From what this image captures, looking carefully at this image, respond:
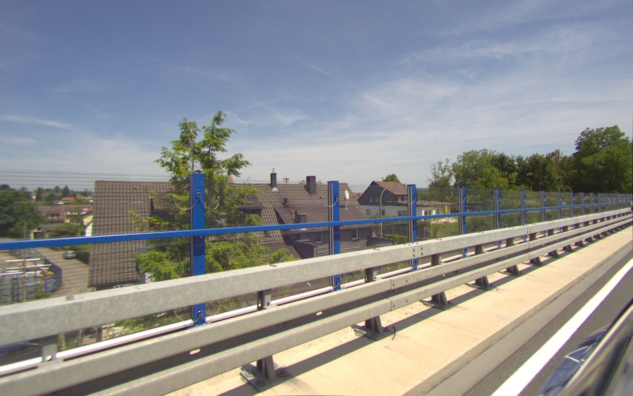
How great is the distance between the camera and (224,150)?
912 cm

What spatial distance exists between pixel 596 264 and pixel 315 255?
51.8ft

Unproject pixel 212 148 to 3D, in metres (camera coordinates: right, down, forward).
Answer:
(-2.73, -1.21, 8.93)

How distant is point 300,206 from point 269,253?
21.4 ft

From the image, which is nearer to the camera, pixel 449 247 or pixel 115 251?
pixel 115 251

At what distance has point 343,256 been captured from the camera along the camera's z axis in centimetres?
2247

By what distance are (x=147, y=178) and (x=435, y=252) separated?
4032cm

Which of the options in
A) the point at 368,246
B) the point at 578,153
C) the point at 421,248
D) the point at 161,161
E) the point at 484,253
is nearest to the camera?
the point at 484,253

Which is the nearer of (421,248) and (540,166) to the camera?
(421,248)

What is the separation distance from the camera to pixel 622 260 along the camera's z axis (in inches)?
301

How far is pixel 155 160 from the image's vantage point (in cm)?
851

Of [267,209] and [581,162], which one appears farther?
[581,162]

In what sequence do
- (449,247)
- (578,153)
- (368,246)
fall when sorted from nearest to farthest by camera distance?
1. (368,246)
2. (449,247)
3. (578,153)

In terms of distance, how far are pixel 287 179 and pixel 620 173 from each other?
51686 millimetres

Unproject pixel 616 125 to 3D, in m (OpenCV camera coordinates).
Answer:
(47.79, -10.36, 51.47)

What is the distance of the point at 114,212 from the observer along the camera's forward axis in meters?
20.7

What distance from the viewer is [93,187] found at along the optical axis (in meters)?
21.3

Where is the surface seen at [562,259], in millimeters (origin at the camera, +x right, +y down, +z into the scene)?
(5519, 1379, 7219)

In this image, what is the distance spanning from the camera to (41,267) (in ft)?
160

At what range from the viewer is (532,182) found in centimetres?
4492

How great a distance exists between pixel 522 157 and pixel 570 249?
46040 mm

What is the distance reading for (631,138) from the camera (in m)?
49.2

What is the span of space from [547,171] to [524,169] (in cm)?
391
